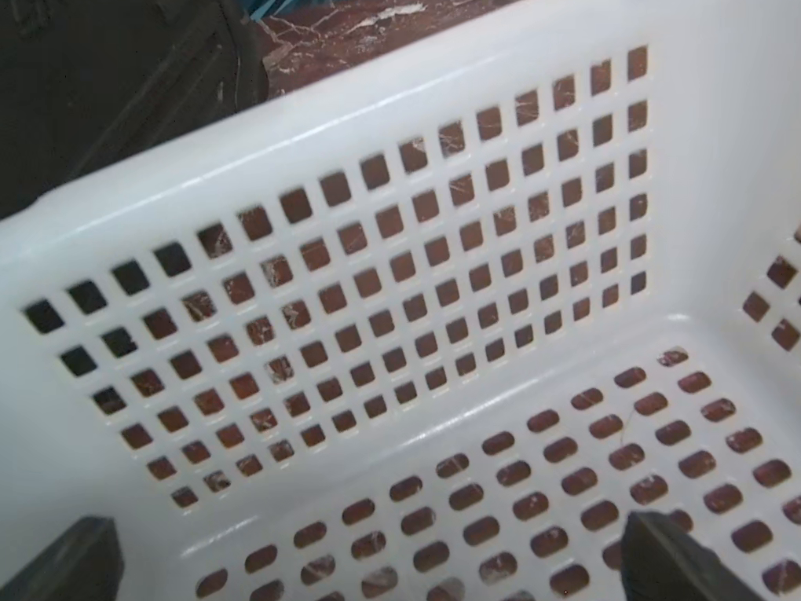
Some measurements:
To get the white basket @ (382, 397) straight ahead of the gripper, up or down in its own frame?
down
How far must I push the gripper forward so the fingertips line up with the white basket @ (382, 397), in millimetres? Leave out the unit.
63
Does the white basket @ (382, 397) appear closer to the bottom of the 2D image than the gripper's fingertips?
no
